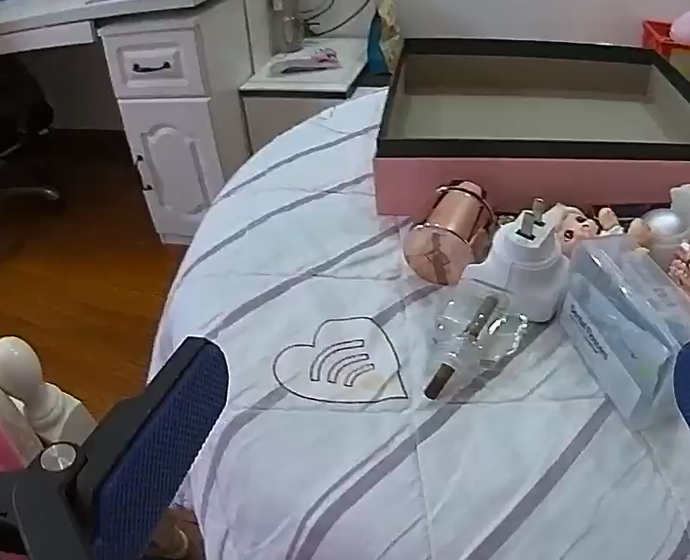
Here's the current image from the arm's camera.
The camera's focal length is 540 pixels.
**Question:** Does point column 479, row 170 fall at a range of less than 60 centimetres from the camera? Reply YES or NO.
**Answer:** YES

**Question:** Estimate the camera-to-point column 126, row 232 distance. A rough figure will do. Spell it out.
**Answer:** one hundred sixty-four centimetres

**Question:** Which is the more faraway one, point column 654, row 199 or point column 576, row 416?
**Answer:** point column 654, row 199

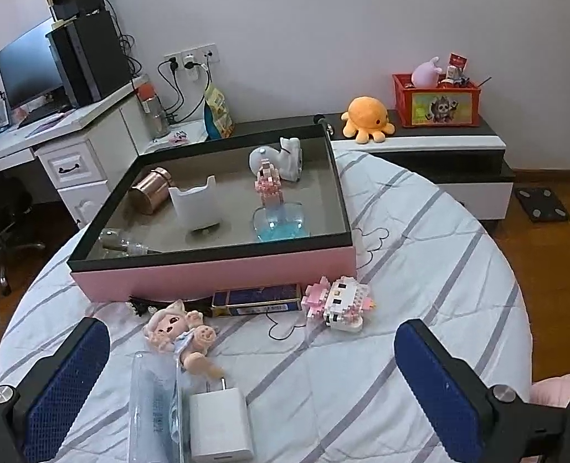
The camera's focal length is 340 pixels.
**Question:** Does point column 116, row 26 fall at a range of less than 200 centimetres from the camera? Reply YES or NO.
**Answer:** YES

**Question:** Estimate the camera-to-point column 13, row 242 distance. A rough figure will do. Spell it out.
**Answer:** one hundred fifty-eight centimetres

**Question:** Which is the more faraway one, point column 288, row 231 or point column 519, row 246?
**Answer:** point column 519, row 246

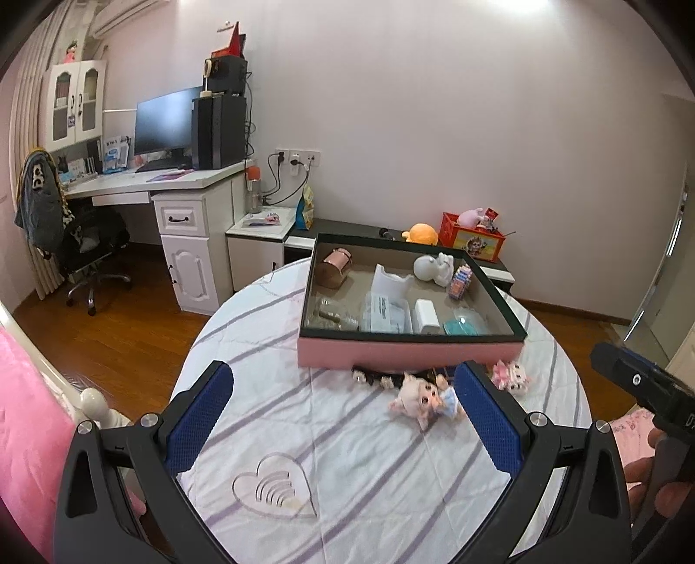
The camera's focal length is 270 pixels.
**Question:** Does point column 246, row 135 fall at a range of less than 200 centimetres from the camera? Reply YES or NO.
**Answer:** YES

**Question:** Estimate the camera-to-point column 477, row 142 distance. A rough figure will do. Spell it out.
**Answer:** one hundred seventeen centimetres

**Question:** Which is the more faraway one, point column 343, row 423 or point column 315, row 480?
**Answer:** point column 343, row 423

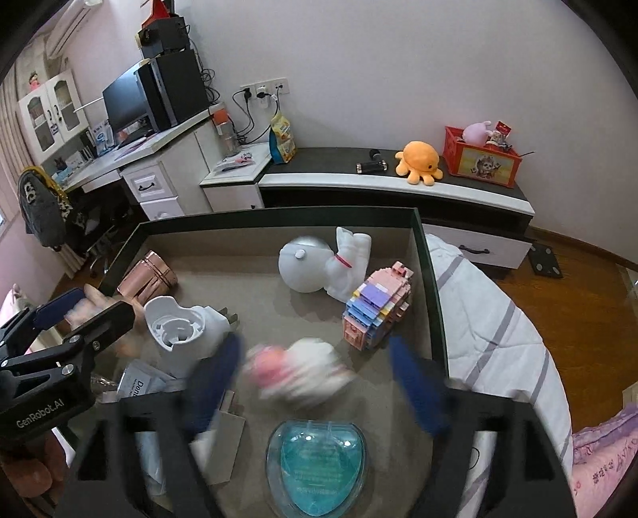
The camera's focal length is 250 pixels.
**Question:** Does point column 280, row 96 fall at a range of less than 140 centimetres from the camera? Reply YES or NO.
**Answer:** YES

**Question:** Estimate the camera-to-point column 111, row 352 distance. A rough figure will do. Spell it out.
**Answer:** seventeen centimetres

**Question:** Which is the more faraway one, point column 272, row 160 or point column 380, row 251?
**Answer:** point column 272, row 160

